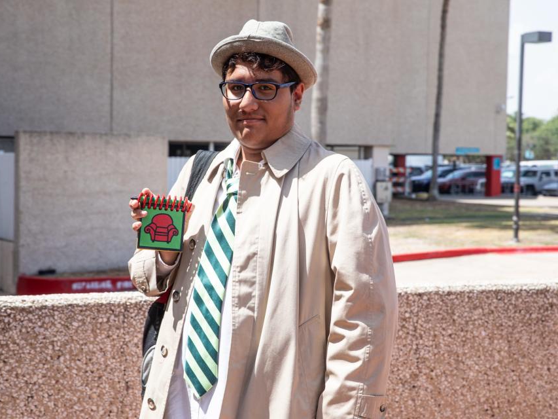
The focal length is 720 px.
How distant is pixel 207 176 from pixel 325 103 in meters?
15.0

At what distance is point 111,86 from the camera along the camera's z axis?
2251cm

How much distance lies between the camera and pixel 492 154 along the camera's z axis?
36.5 metres

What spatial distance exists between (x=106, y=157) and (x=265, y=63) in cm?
1054

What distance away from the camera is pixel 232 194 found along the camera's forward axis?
2.39m

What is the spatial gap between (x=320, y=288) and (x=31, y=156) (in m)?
10.6

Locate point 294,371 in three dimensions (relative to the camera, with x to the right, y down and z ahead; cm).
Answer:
(5, 47, 211)

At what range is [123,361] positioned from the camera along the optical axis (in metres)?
3.36

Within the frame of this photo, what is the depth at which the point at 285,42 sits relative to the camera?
90.6 inches

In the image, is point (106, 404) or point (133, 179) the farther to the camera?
point (133, 179)

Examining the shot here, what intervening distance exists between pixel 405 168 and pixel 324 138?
18.0 meters

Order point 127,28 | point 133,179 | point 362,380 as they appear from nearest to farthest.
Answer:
point 362,380, point 133,179, point 127,28

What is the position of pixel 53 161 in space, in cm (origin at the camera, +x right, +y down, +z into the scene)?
(-377, -81, 1200)

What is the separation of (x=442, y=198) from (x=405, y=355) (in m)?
33.5

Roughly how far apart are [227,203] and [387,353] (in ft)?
2.37

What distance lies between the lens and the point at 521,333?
3870 mm

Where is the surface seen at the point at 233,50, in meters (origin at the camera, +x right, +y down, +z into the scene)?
(-0.15, -0.52, 2.35)

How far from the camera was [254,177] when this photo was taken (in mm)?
2331

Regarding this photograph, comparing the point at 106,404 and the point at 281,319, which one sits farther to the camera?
the point at 106,404

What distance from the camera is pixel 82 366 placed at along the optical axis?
330 centimetres

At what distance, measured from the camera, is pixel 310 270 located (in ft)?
7.11

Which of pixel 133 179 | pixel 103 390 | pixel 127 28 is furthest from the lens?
pixel 127 28

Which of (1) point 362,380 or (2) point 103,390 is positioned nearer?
(1) point 362,380
